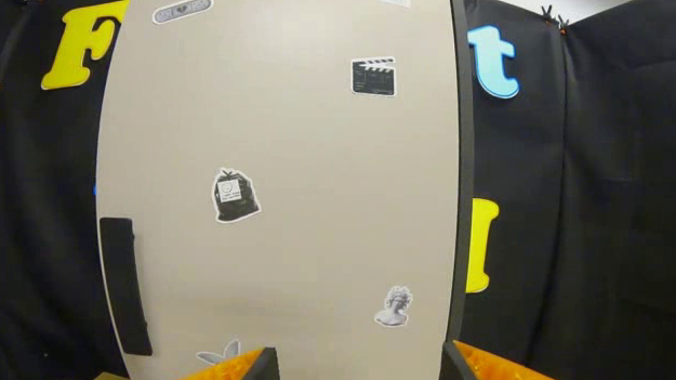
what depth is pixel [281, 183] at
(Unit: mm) Roughly 268 mm.
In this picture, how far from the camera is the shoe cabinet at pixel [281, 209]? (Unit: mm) Roughly 269 mm.
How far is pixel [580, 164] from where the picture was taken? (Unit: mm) Roughly 769 mm.
